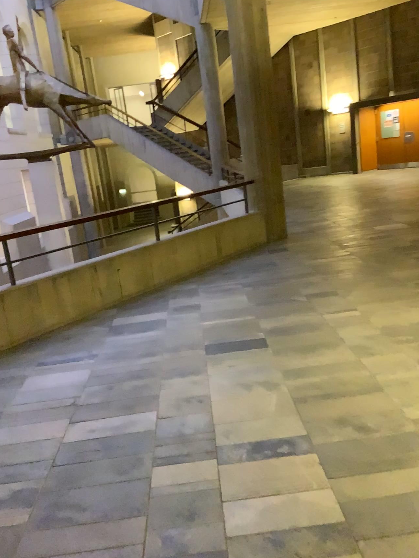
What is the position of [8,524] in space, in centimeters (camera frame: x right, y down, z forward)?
(-82, 100, 215)

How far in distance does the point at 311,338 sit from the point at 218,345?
0.67 meters

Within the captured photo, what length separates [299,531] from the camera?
192 centimetres

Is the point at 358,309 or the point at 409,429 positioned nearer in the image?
the point at 409,429

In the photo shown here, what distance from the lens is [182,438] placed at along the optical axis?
2631 mm

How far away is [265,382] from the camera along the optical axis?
3122 millimetres

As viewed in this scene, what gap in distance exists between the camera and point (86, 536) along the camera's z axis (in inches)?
80.0

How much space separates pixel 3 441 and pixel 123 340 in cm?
144

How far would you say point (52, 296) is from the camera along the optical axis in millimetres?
4671

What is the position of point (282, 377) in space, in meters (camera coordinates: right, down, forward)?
(0.44, 0.59, 3.16)

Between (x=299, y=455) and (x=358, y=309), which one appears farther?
(x=358, y=309)

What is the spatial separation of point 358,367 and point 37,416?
6.28 feet

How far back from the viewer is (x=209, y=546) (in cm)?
191

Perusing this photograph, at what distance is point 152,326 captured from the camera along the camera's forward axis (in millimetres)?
4414

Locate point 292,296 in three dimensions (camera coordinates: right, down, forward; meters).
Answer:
(0.75, 0.16, 4.73)

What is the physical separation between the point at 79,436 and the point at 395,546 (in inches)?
64.6

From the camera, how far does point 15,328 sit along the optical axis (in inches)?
173

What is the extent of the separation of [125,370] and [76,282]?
1.60 m

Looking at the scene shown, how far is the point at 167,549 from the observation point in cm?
193

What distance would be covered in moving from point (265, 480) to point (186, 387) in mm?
1035
